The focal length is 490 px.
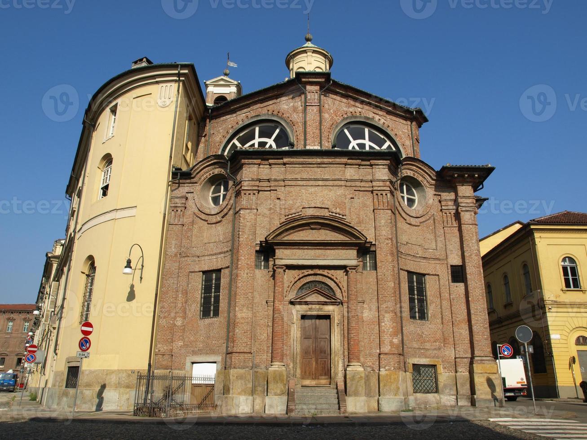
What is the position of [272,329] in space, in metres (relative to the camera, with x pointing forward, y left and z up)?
(17.42, 0.75, -3.93)

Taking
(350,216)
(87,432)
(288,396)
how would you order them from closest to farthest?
(87,432), (288,396), (350,216)

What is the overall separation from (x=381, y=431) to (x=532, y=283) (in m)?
22.6

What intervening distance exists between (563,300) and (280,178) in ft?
65.6

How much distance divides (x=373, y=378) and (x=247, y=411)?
4.44 m

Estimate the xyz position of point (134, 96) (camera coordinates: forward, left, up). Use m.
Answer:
(22.88, 7.46, 5.81)

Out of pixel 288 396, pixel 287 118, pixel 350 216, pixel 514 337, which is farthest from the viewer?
pixel 514 337

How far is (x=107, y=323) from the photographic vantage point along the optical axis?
62.9ft

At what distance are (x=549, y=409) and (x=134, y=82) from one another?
72.9 feet

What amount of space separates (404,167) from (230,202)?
7.66 meters

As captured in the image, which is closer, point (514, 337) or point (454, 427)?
point (454, 427)

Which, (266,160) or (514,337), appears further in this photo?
(514,337)

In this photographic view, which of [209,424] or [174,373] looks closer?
[209,424]

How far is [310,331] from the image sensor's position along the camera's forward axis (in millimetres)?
17828

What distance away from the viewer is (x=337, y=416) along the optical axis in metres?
15.1

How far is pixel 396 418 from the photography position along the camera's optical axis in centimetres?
1436

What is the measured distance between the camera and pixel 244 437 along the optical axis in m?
10.8

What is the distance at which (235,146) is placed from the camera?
23625 mm

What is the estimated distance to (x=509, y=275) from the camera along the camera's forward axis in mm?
34062

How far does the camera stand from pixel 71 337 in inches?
824

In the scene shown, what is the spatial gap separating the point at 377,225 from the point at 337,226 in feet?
5.58

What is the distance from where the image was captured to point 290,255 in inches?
715

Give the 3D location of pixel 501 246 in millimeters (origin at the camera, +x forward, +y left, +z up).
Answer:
(34812, -14886, -1909)
